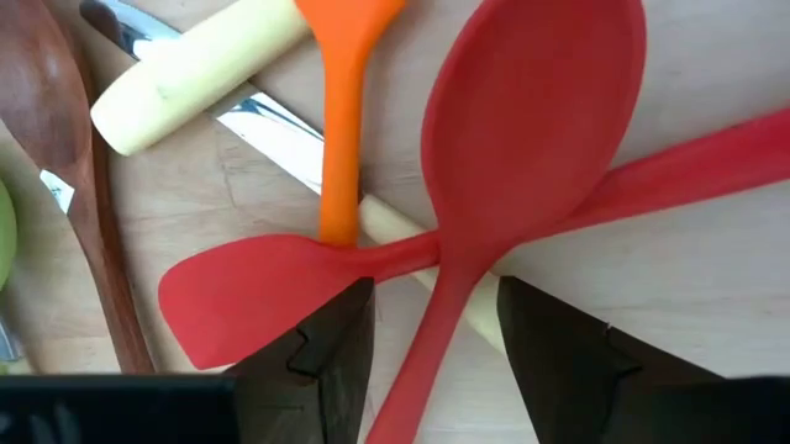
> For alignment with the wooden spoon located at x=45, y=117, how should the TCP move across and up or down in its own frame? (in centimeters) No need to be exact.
To line the gripper up with the wooden spoon located at x=45, y=117 in its own frame, it should move 13 cm to the left and 4 cm up.
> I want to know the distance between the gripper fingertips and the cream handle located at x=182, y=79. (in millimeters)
Around 98 mm to the cream handle located at x=182, y=79.
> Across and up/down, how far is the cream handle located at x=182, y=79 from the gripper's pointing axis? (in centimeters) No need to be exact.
The in-plane displacement from the gripper axis to the cream handle located at x=182, y=79 amounts to 7 cm to the left and 5 cm up.
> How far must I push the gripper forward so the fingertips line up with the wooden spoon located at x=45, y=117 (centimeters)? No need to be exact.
It's 4 cm.
